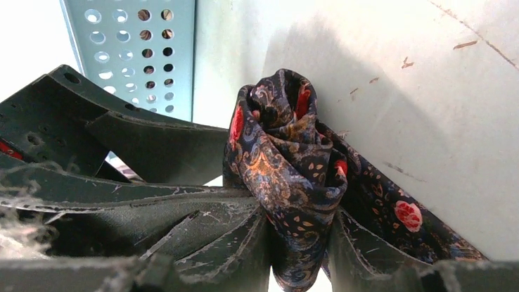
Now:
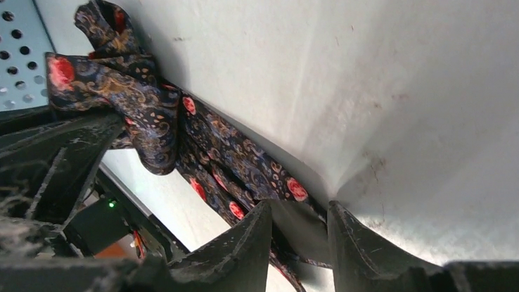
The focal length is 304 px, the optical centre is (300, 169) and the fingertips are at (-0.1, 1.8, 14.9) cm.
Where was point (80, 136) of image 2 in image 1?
[212, 211]
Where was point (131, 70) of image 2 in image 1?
[303, 164]
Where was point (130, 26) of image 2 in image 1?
[314, 109]
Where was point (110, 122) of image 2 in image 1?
[252, 207]
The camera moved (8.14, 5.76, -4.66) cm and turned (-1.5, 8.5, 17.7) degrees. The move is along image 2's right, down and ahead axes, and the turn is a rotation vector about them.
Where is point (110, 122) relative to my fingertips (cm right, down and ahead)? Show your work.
Same point in image 1: (252, 207)
Lens distortion: small
Corrected for the turn = (252, 207) rotated by (1.5, -8.5, -17.7) degrees = (219, 220)
Disparity in x = 219 - 110 = 109 px
Pixels from centre = 219 - 300 = -81 px
Depth = (focal length * move right - pixels from centre * move ahead) / disparity = (304 * 8.14 - (-81) * (-4.66)) / 109 = (2474.56 - 377.46) / 109 = 2097.1 / 109 = 19.2 cm
Right of the camera = (x - centre x) * depth / focal length = (110 - 300) * 19.2 / 304 = -12.0 cm
Down from the camera = (y - centre y) * depth / focal length = (122 - 169) * 19.2 / 304 = -3.0 cm
From the fingertips = (right, down, depth) - fingertips = (-12.0, -3.0, 19.2) - (-0.1, 1.8, 14.9) = (-11.9, -4.8, 4.3) cm
Is that point where the fingertips would close? no
